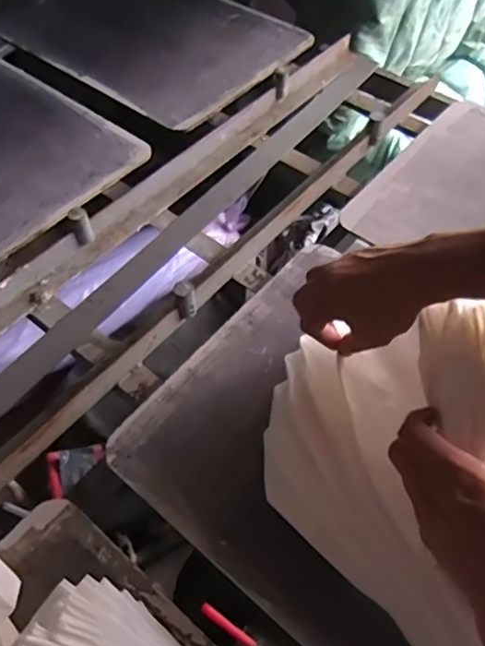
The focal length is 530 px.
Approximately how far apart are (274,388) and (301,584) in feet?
0.63

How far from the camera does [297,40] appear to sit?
3.425ft

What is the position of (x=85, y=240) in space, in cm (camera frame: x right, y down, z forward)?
(-22.2, -11.6, 74.7)

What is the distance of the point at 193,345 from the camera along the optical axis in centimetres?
138.5

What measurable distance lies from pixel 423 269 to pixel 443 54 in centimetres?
148.8

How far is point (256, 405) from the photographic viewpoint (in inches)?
22.93

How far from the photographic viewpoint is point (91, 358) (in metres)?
0.67

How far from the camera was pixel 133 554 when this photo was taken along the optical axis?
1016 mm

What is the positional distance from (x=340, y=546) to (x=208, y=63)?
0.88m

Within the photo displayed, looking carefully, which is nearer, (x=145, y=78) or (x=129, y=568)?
(x=129, y=568)

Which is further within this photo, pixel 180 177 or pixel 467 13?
pixel 467 13

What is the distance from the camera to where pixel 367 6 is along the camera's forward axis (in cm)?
116.2

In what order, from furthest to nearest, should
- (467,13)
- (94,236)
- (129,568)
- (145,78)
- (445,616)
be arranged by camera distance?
(467,13) → (145,78) → (94,236) → (129,568) → (445,616)

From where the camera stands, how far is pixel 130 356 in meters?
0.64

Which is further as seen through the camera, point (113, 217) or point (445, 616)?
point (113, 217)

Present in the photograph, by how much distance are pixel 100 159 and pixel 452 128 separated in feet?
1.89

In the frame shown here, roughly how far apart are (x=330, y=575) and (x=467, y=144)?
0.66 metres

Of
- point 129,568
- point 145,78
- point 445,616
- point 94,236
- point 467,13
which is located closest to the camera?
point 445,616

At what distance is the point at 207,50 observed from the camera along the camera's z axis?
3.340ft

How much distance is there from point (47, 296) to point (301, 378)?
37.4cm

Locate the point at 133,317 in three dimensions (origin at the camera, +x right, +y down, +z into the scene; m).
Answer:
(-0.294, -0.016, 1.432)

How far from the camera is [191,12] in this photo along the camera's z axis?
110.1 centimetres

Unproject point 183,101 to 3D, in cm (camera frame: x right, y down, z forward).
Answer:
(-10.3, -39.1, 92.8)
